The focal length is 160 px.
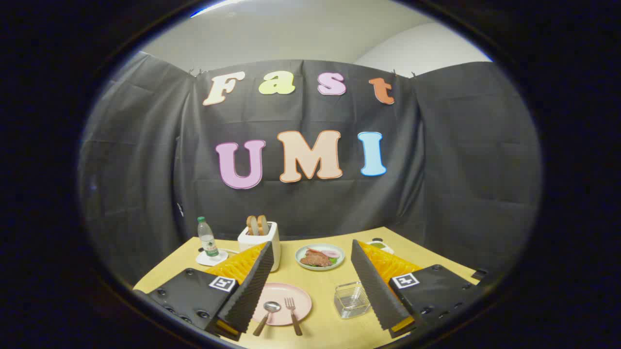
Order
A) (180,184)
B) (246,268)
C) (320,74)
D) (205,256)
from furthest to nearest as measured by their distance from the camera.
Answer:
(320,74) > (180,184) > (205,256) > (246,268)

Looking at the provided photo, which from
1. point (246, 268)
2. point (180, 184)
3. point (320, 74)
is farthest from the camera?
point (320, 74)

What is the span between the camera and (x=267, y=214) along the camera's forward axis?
0.86 meters

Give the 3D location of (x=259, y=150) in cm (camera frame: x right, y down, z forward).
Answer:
(-30.5, -19.9, 84.1)

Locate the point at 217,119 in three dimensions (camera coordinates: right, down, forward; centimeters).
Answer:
(-60.7, -44.3, 79.4)

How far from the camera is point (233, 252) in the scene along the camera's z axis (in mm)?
597

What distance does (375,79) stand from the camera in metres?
0.90

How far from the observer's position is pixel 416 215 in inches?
37.32

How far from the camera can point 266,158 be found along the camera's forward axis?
84.8 cm

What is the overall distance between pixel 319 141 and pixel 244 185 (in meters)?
0.52

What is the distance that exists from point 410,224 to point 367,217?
377mm

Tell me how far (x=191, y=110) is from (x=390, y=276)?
1.29 m

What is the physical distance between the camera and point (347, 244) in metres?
0.72

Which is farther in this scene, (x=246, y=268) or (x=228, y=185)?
(x=228, y=185)

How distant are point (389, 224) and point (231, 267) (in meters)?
1.05

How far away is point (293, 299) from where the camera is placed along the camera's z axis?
334mm

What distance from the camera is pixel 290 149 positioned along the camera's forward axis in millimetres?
863

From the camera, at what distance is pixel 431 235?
838mm

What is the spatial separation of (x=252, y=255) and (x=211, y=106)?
3.671 ft

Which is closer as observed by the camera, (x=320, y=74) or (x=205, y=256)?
(x=205, y=256)

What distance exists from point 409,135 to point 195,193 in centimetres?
147.5

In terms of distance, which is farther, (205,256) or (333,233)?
(333,233)

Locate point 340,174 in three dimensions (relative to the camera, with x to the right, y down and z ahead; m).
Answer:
(0.151, -0.044, 0.908)
